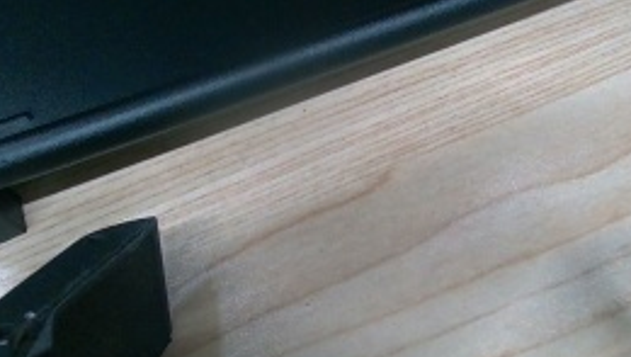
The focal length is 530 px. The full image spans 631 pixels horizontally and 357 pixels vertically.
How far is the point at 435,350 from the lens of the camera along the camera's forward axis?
0.386ft

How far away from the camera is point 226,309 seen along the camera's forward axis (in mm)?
127

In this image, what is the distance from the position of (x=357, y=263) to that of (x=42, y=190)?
0.089 m

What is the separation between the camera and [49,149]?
5.37 inches

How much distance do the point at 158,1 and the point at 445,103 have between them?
3.64 inches

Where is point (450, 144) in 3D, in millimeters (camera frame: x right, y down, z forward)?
(38, -9, 146)

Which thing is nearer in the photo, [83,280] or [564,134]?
[83,280]

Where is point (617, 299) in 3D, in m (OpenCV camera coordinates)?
(0.073, 0.029, 0.120)

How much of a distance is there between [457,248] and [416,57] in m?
0.065

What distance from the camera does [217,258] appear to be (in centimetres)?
13.4

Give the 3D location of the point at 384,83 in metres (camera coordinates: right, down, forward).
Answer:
(0.021, -0.028, 0.158)

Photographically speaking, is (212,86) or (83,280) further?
(212,86)

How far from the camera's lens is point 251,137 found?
0.152m

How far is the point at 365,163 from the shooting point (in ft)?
0.475

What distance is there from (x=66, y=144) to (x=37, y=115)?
0.063 ft

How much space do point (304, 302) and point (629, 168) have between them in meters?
0.094

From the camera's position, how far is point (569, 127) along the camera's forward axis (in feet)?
0.478

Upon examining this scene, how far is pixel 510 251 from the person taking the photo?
128 millimetres

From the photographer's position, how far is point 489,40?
164mm

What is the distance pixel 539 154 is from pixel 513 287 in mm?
41
